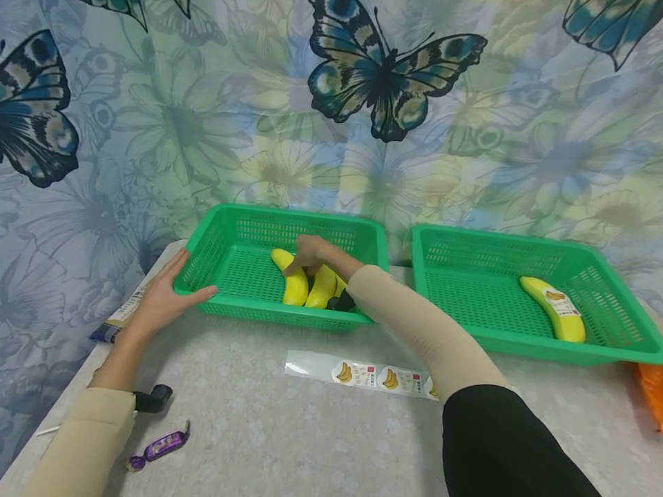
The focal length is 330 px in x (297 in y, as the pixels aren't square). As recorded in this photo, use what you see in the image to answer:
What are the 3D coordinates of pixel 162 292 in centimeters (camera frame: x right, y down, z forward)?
(-24.1, 7.0, 45.3)

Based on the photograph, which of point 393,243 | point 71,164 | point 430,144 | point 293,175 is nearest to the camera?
point 71,164

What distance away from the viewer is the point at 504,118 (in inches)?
19.81

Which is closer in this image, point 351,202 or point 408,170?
point 408,170

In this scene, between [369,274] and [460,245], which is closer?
[369,274]

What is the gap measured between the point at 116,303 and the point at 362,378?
1.421 ft

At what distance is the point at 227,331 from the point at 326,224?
294 millimetres

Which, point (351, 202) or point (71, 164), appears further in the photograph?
point (351, 202)

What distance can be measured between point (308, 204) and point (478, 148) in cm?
30.8

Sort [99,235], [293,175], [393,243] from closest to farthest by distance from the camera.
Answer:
[99,235], [293,175], [393,243]

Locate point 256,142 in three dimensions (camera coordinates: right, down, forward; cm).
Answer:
(-12.7, -20.1, 55.2)

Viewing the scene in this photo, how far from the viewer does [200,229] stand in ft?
1.935

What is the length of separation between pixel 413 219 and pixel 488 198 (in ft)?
0.425

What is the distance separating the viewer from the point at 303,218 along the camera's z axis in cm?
66.2

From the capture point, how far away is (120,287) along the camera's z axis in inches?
21.25

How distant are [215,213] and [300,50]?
0.338 m

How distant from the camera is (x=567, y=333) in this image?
1.940 feet

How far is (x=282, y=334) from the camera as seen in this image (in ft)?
1.840

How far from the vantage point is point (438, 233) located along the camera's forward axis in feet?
2.237

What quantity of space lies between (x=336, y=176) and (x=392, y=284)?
266 millimetres

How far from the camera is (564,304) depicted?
626mm

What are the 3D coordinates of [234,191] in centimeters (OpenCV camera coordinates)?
(-19.1, -12.5, 64.0)

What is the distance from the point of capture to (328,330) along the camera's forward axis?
571mm
